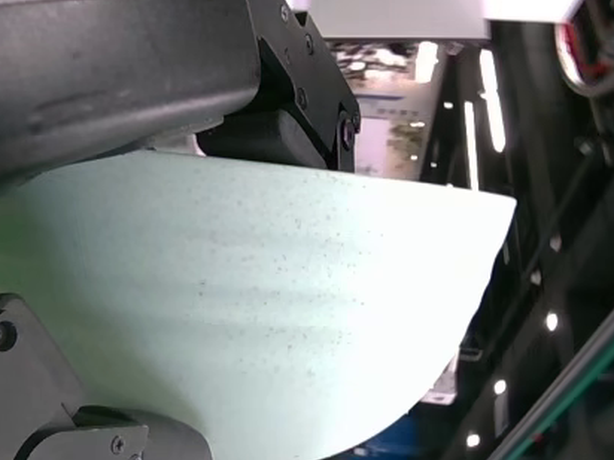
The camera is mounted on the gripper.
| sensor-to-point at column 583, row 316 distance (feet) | 16 |
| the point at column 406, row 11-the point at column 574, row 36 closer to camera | point at column 406, row 11 |
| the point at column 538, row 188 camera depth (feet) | 17 |
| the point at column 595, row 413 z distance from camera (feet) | 15 |
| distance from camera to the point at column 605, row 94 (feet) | 16 |
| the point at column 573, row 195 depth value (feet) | 16 |
